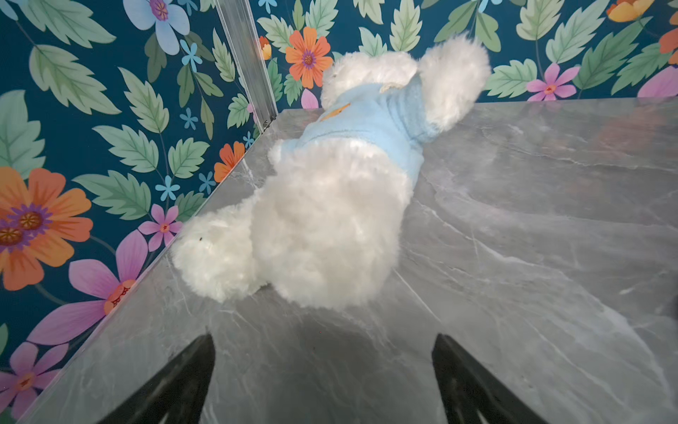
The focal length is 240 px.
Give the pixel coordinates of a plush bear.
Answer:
(331,221)

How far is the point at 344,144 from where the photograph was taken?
16.5cm

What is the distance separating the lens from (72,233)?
23.1 cm

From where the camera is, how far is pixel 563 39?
12.09 inches

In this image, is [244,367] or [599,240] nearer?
[244,367]

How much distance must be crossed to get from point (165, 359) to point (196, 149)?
26.4 cm

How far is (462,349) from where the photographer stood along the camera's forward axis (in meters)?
0.08

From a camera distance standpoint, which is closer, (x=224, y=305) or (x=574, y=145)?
(x=224, y=305)

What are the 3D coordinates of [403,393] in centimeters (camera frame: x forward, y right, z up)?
(14.5, 4.6, -10.4)

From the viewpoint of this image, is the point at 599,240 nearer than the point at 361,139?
No

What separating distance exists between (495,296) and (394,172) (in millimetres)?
116

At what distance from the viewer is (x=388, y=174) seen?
0.15m

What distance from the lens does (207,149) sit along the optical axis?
1.203 feet

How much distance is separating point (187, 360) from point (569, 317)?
22.3 centimetres

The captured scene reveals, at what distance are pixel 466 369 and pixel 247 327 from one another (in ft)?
0.53

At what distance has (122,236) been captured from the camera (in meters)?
0.27

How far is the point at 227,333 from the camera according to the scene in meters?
0.19

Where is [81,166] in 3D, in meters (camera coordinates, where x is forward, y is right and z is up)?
(0.233, -0.243, 0.043)
